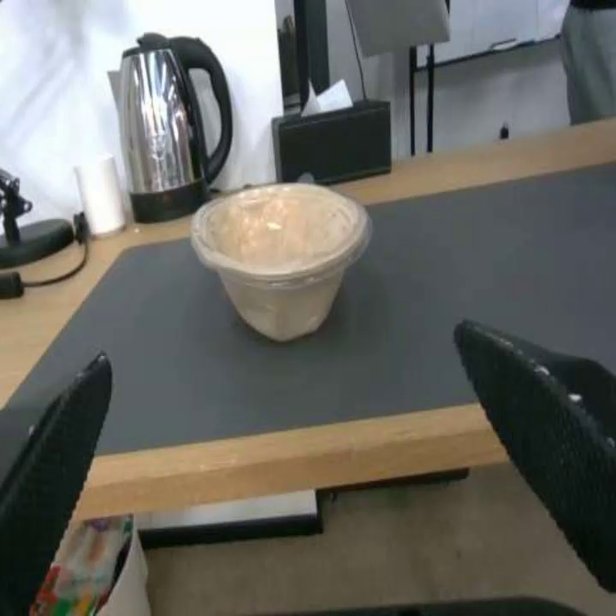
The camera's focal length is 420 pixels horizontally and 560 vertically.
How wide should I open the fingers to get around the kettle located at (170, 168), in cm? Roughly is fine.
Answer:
20 centimeters
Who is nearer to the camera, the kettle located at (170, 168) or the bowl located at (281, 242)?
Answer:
the bowl
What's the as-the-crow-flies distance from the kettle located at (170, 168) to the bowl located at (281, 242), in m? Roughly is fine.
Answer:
0.37 meters
